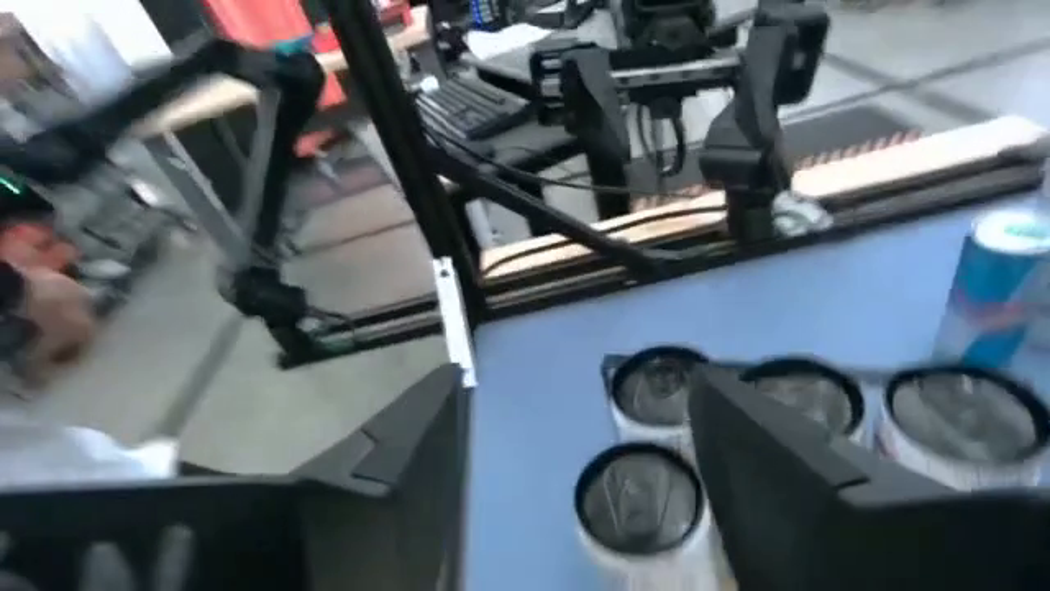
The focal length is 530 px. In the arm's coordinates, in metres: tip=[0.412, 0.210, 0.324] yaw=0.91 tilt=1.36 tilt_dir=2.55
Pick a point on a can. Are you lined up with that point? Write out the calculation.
Can: at (1001, 284)
Where the gripper would land, going straight down: below the picture
Gap right in the picture ≈ 0.277 m
Gap up in the picture ≈ 0.243 m
Picture right, in the arm's axes = (cos(yaw), sin(yaw)) = (cos(0.91), sin(0.91)) = (0.614, 0.790)
Picture up, in the arm's axes = (-sin(yaw), cos(yaw)) = (-0.790, 0.614)
Move = gap right * picture right + gap up * picture up = 0.277 * (0.614, 0.790) + 0.243 * (-0.790, 0.614) = (-0.022, 0.368) m
Goal = tip + move = (0.412, 0.210) + (-0.022, 0.368) = (0.390, 0.578) m
Length of the move = sqrt((-0.022)^2 + 0.368^2) = 0.369 m
Lined up (within 0.02 m)? 0.369 >= 0.02, so no
